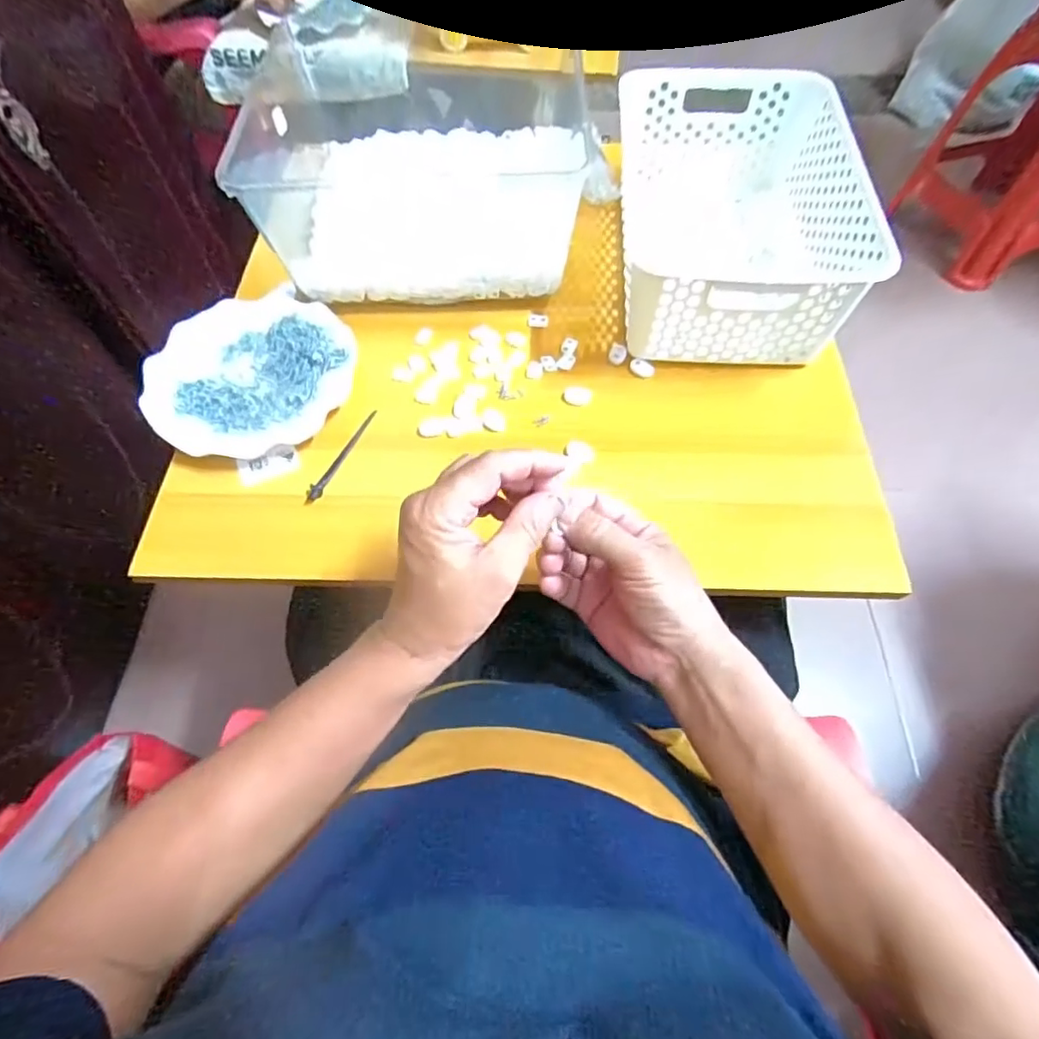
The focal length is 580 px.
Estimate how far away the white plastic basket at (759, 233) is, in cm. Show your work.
Edges: (763, 69), (763, 366)
Real size parallel to the image plane: about 29.2 cm
Size in pixels = 366 - 69 = 297 px
Depth = focal length * real size / size in pixels = 580 * 29.2 / 297 = 57.0 cm
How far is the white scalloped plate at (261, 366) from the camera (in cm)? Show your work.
Edges: (142, 375), (354, 375)
Real size parallel to the image plane: about 19.6 cm
Size in pixels = 354 - 142 = 212 px
Depth = focal length * real size / size in pixels = 580 * 19.6 / 212 = 53.6 cm
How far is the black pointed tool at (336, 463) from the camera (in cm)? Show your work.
Edges: (371, 411), (308, 504)
Real size parallel to the image plane: about 9.7 cm
Size in pixels = sqrt((371 - 308)^2 + (504 - 411)^2) = 112 px
Depth = focal length * real size / size in pixels = 580 * 9.7 / 112 = 50.2 cm
